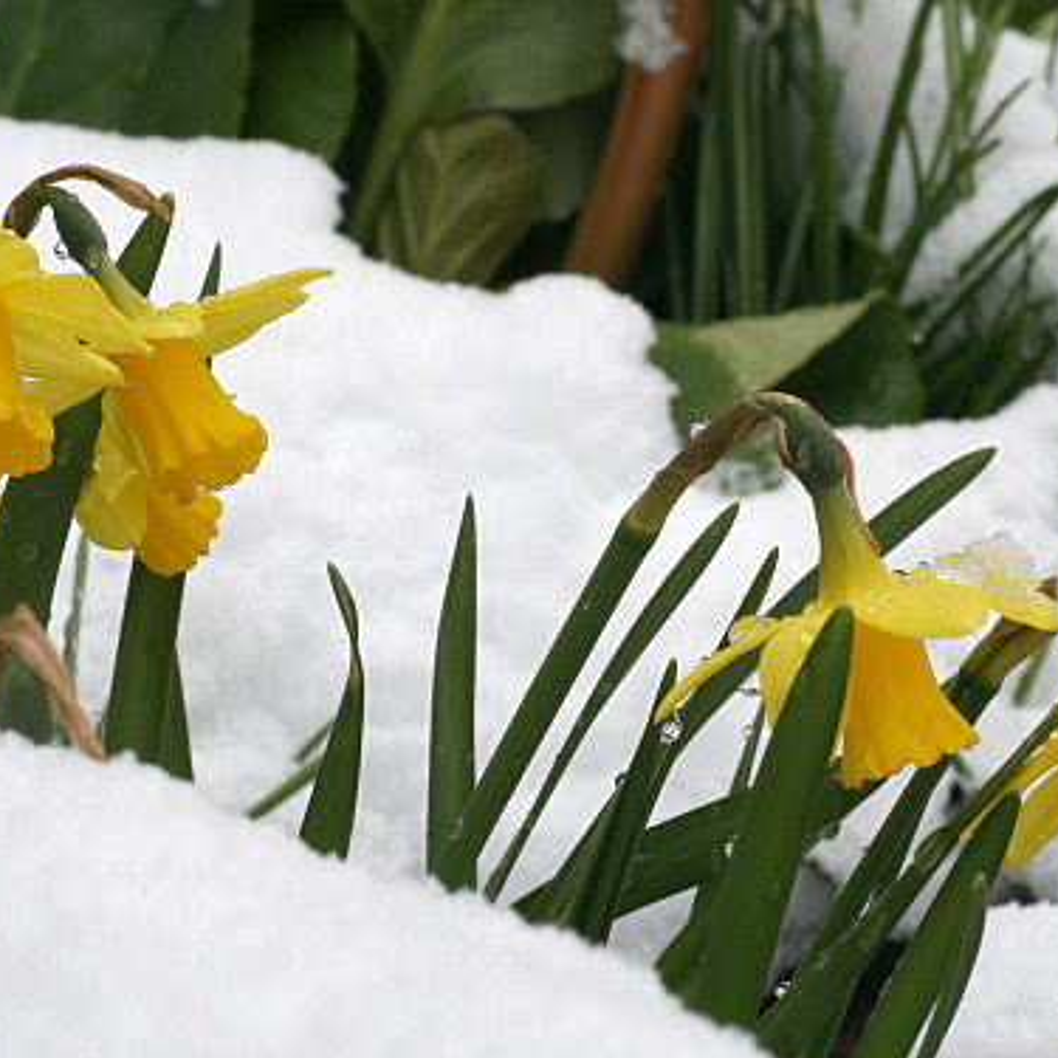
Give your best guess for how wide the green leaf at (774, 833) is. About 0.4 inches.
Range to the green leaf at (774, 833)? About 15.0 inches.
